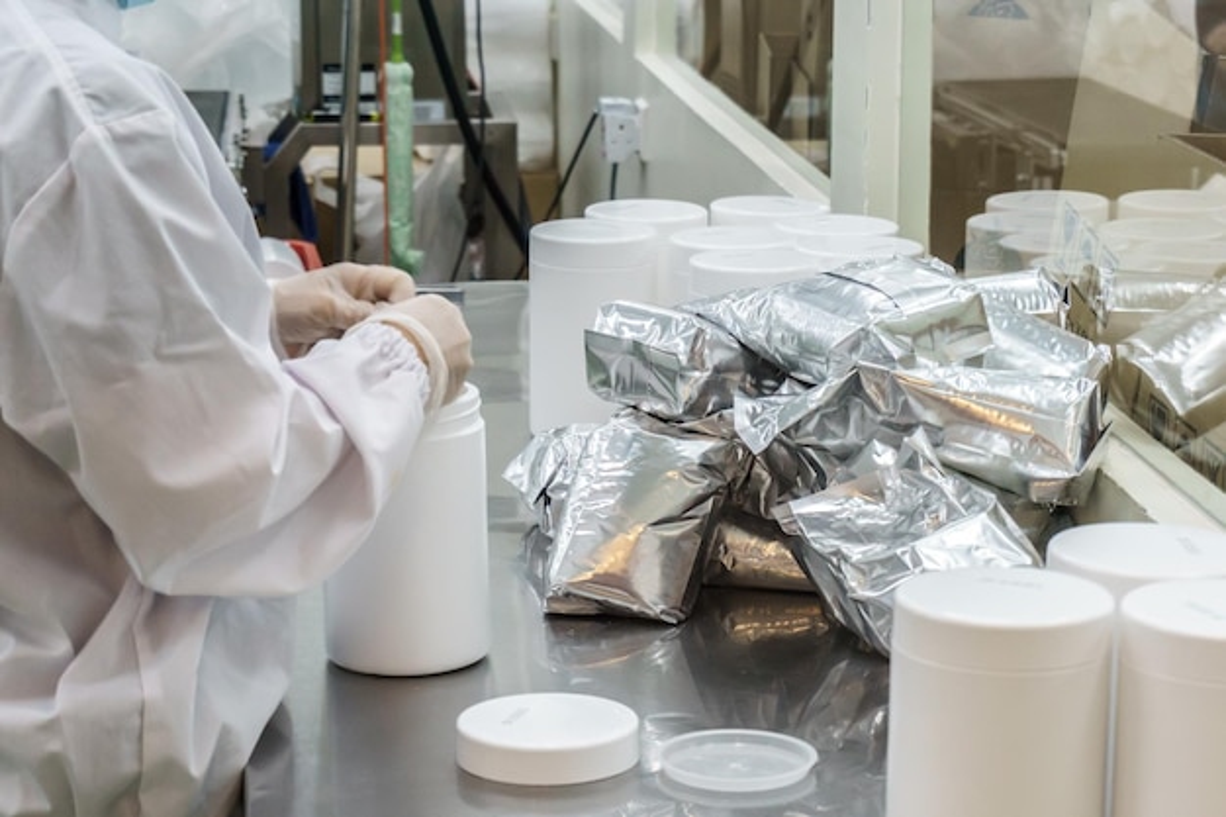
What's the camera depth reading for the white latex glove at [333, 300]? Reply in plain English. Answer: 1.80 metres or so.
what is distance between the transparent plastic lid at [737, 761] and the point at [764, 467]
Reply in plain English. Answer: Roughly 0.30 metres in a straight line.
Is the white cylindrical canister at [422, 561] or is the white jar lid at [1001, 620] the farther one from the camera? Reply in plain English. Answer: The white cylindrical canister is farther.
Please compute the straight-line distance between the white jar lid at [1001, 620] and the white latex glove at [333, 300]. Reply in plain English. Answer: Straight line: 0.67 metres.
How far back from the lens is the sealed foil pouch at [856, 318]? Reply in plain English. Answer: 1.71 metres.
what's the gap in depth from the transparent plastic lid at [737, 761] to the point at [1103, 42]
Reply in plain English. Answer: About 0.35 metres further away.
